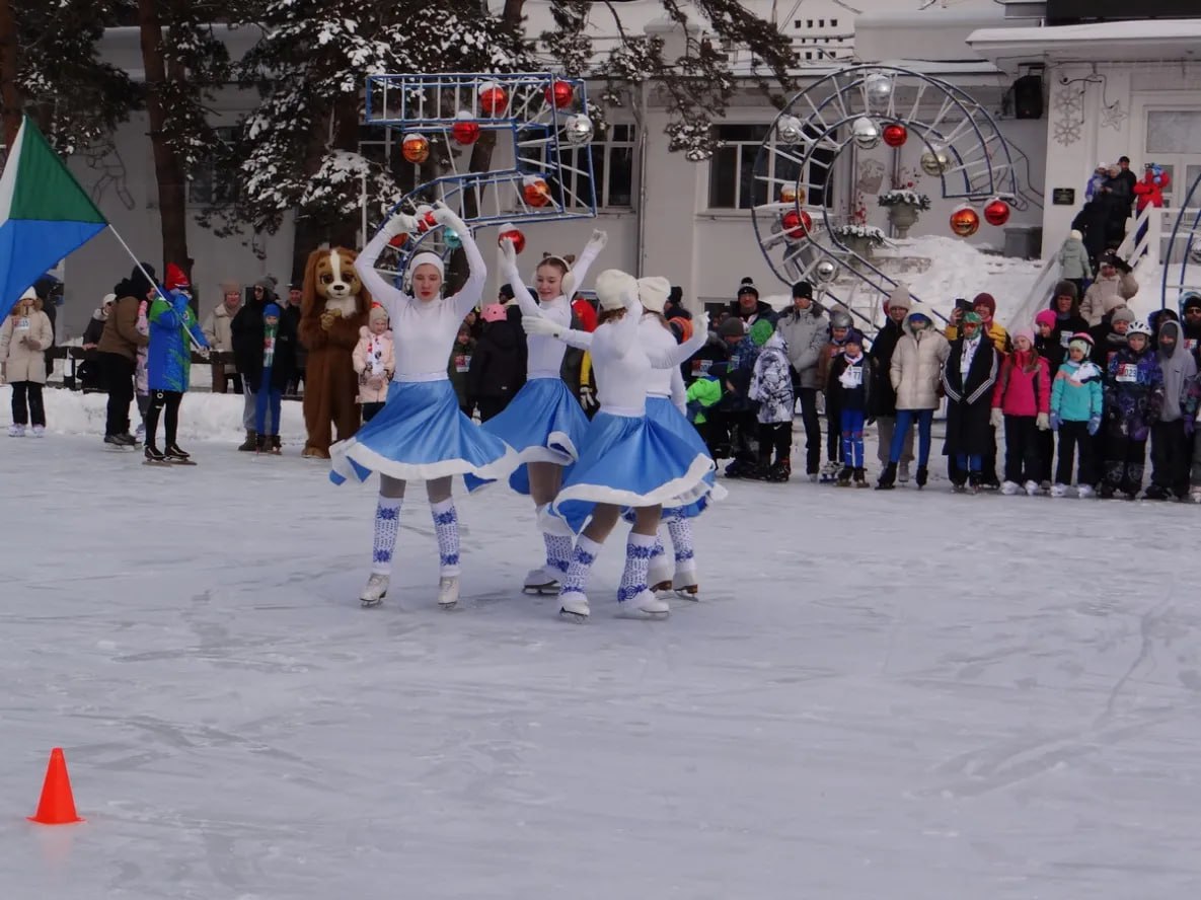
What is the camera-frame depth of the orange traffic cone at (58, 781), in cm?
535.5
